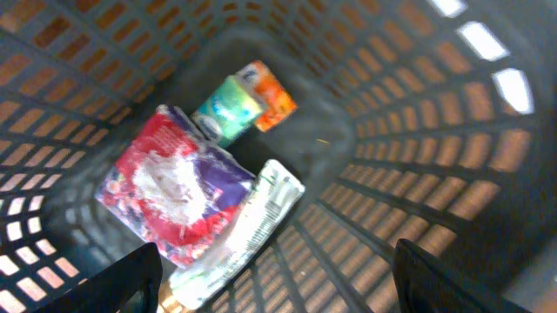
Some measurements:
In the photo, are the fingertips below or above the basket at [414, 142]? below
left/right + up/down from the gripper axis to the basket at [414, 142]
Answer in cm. right by 11.8 cm; down by 2.4 cm
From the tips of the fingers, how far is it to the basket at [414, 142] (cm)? 19.7 cm
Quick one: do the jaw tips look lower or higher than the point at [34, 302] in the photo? higher
